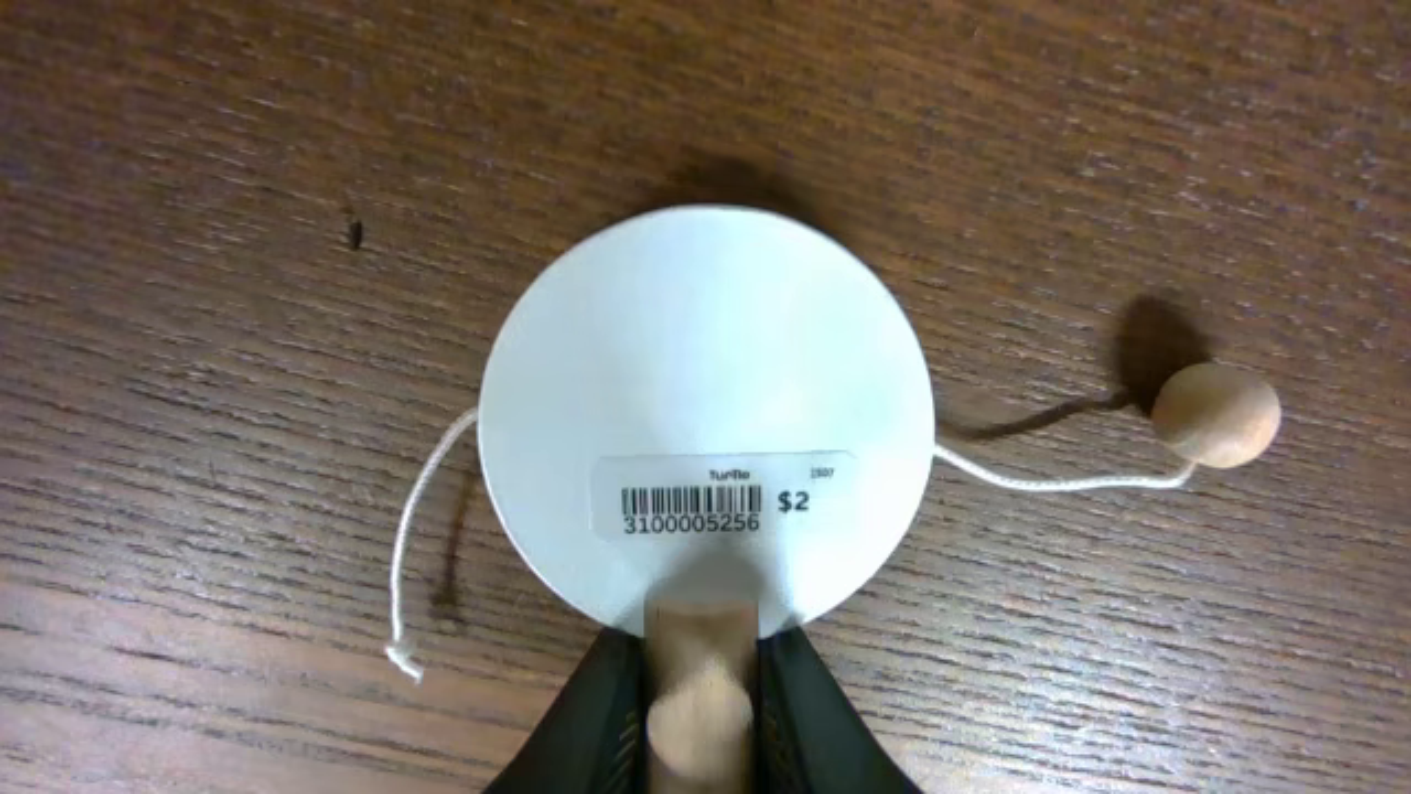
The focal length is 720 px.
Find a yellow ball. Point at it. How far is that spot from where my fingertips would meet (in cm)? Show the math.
Where the fingertips would meet: at (700, 652), depth ~ 9.5 cm
Yellow ball: at (1218, 411), depth ~ 8.5 cm
Ahead = object depth - fingertip depth = 8.5 - 9.5 = -1.0 cm
Right of the fingertips ~ 6.2 cm
Down from the fingertips ~ -3.2 cm
Straight-line distance = sqrt(ahead**2 + right**2 + down**2) = sqrt((-1.0)**2 + 6.2**2 + (-3.2)**2) = 7.0 cm
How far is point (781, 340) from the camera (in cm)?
7.9
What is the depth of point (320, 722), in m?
0.104
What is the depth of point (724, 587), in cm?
8.4
